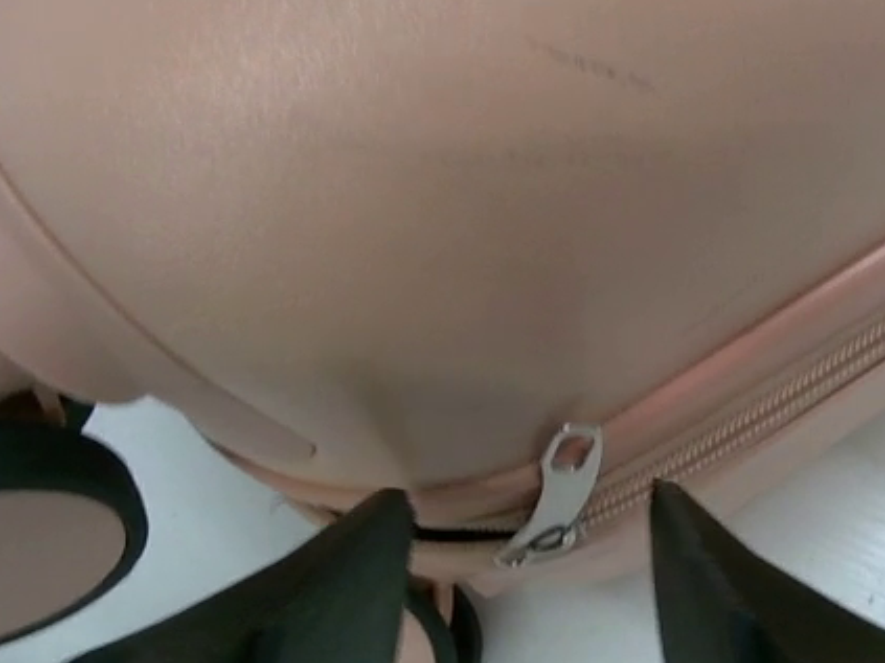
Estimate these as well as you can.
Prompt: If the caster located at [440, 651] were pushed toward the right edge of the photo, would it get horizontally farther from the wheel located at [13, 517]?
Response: Yes.

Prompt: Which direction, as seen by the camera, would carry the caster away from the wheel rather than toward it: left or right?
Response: Right.

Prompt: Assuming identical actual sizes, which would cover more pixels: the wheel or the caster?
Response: The wheel.

